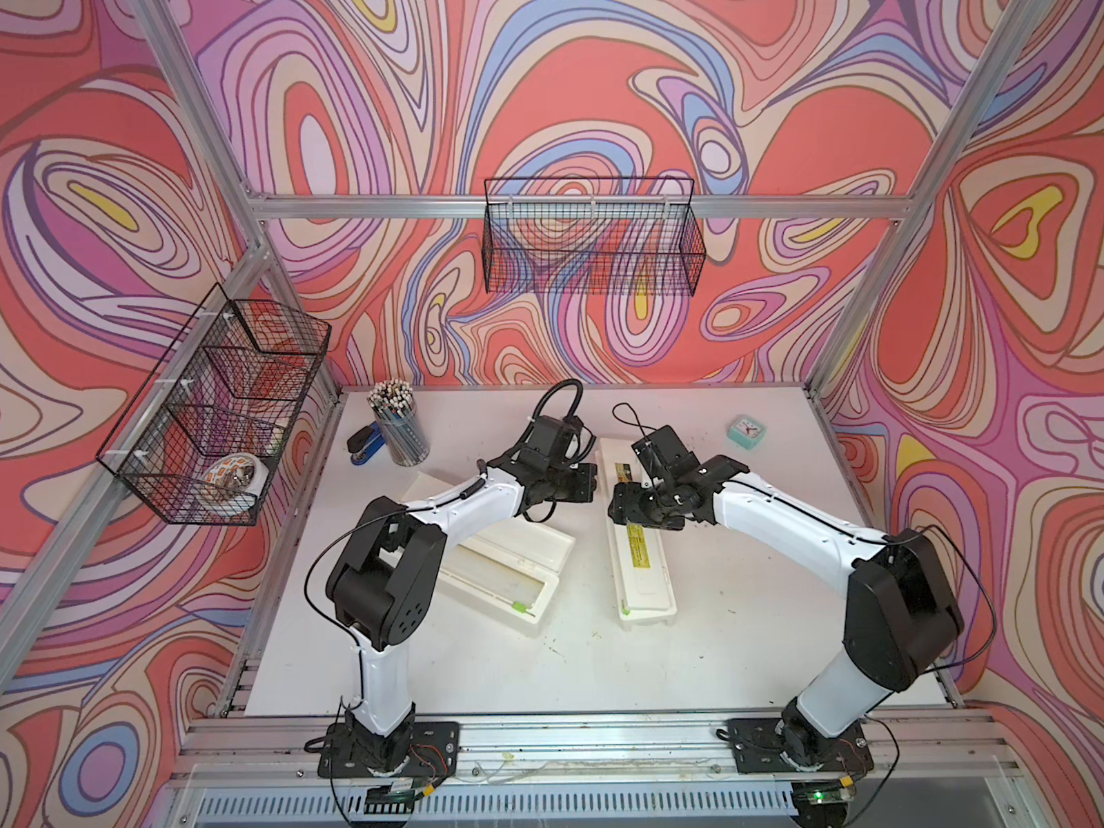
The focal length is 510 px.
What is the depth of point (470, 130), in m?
0.843
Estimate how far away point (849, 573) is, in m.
0.474
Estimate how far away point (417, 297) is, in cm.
108.0
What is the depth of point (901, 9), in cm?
72.4
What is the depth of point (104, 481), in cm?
60.9
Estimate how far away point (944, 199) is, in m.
0.862
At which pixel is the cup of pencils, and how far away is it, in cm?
(393, 401), 95.3 cm
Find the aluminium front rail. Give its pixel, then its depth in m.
(599, 774), 0.736 m
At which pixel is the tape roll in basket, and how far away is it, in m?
(235, 472), 0.743 m
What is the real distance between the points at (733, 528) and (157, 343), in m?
0.820
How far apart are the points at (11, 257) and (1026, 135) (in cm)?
126.7
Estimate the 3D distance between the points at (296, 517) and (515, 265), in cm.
69.5
